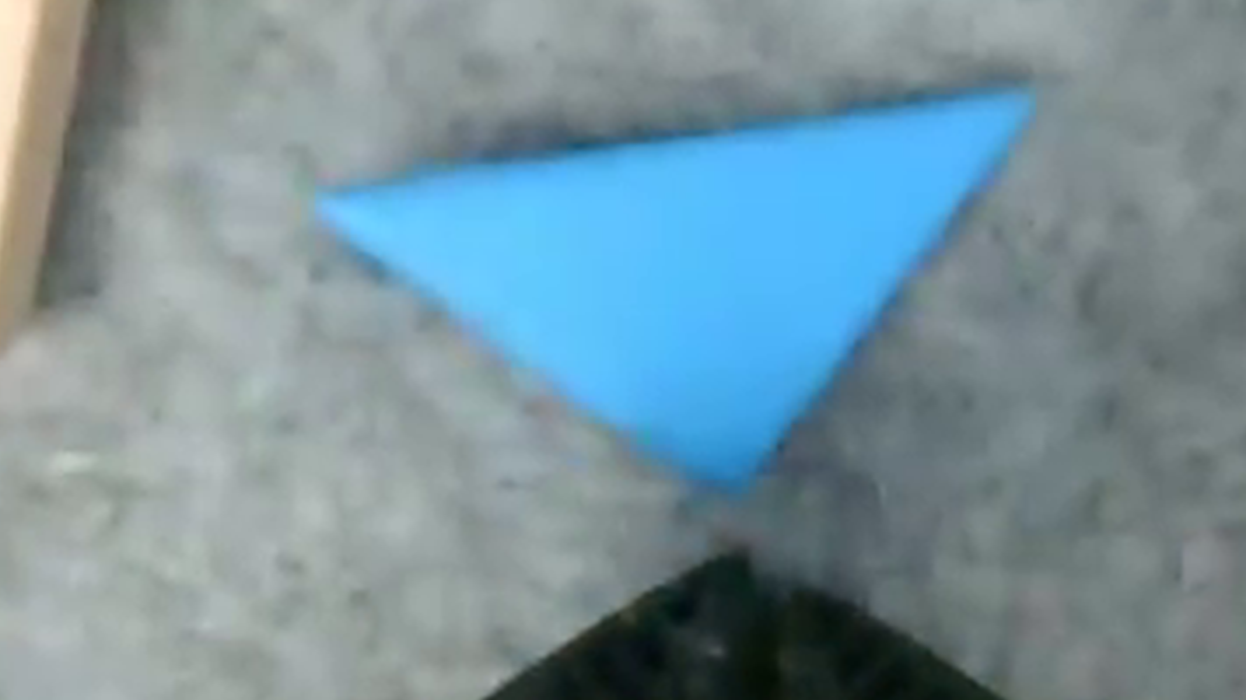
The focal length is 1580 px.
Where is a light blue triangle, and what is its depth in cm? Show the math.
Location: (691, 257)
Opposite edges: (671, 139), (720, 482)
Size in the image = √((720 - 671)² + (482 - 139)²) = 346 px
Physical size ≈ 2.4 cm
Distance from the camera = focal length × physical size / size in the image = 1580 × 2.4 / 346 = 11.0 cm
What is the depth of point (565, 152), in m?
0.113
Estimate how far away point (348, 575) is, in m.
0.116
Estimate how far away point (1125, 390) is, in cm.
11.9
